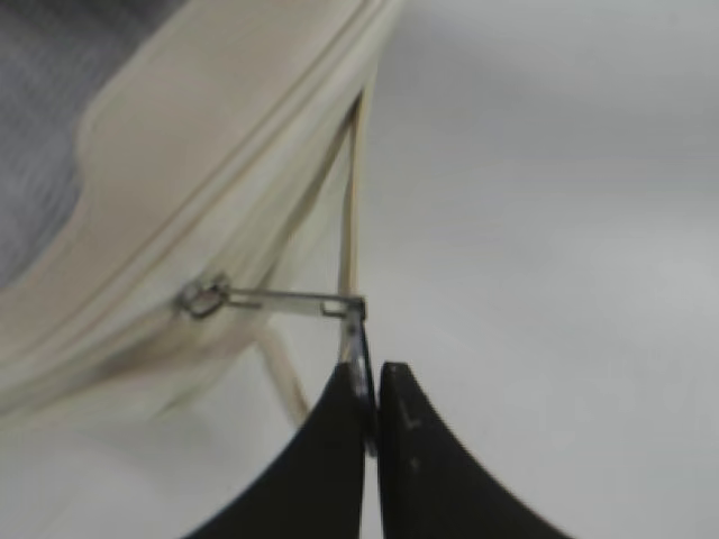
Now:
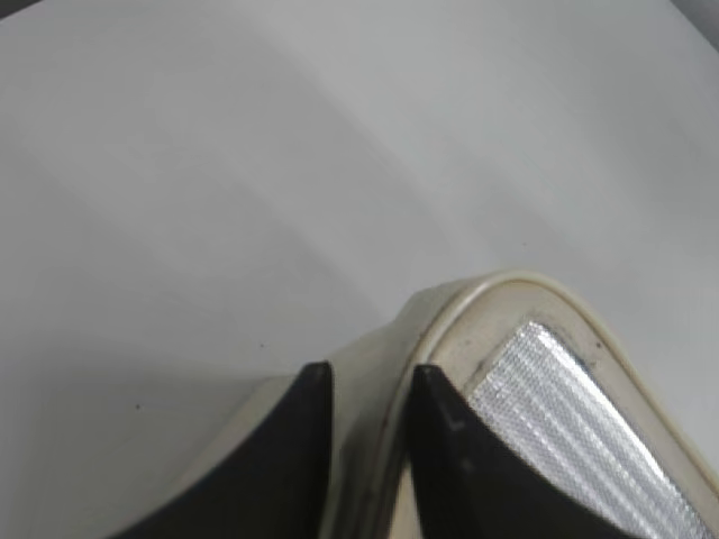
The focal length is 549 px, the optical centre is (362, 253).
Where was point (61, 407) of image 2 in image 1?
out of view
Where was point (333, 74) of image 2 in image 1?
out of view
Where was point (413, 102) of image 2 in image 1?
out of view
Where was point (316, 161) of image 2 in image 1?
out of view
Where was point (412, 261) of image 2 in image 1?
out of view
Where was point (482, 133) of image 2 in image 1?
out of view
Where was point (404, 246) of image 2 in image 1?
out of view
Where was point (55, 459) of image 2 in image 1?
out of view
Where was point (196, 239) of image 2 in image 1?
out of view
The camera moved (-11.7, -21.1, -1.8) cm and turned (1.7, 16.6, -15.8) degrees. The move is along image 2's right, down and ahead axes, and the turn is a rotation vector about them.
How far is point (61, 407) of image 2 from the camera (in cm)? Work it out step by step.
Same point in image 1: out of view, so can't triangulate
Depth ≈ 19.9 cm
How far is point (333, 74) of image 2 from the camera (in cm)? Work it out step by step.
Same point in image 1: out of view, so can't triangulate
Depth ≈ 27.4 cm
